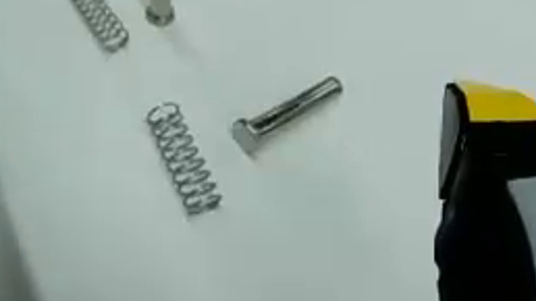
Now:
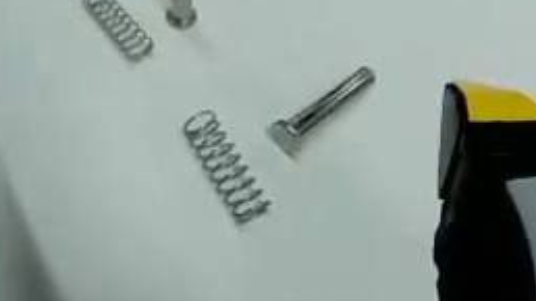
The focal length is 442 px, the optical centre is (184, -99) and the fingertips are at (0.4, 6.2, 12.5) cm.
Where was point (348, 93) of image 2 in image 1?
[314, 100]
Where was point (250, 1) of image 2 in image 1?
[229, 5]
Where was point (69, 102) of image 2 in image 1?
[44, 86]
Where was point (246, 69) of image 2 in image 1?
[219, 68]
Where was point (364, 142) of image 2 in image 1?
[327, 148]
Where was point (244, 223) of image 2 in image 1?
[193, 215]
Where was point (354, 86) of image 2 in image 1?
[320, 93]
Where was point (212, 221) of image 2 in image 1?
[169, 214]
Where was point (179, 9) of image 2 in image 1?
[158, 6]
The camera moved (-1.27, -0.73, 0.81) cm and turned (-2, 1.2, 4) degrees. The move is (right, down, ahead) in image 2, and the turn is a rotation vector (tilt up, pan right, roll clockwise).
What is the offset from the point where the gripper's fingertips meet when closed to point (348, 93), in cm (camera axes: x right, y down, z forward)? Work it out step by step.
Match in image 1: (314, 100)
Lens distortion: too large to triangulate
Depth ≈ 18.4 cm
Right of the camera ≈ 7.8 cm
Down from the camera ≈ 9.1 cm
From the fingertips = (right, down, depth) - fingertips = (7.8, 9.1, 18.4) - (0.4, 6.2, 12.5) = (7.4, 2.9, 5.9) cm
Between the fingers? no
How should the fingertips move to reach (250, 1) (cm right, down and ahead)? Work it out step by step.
Match in image 1: (229, 5)
Lens distortion: small
Without the rotation = (229, 5) rotated by (2, -1.2, -4) degrees = (226, -14)
Shift in x = 226 - 250 = -24 px
Pixels from centre = 226 - 184 = 42 px
Depth = (focal length · move right - pixels from centre · move ahead) / shift = (442 · (-1.27) - 42 · 0.81) / (-24) = (-561.34 - 34.02) / (-24) = -595.36 / (-24) = 24.8 cm
Right of the camera = (x - centre x) · depth / focal length = (250 - 184) · 24.8 / 442 = 3.7 cm
Down from the camera = (y - centre y) · depth / focal length = (1 - (-99)) · 24.8 / 442 = 5.6 cm
From the fingertips = (right, down, depth) - fingertips = (3.7, 5.6, 24.8) - (0.4, 6.2, 12.5) = (3.3, -0.6, 12.3) cm
Between the fingers? no
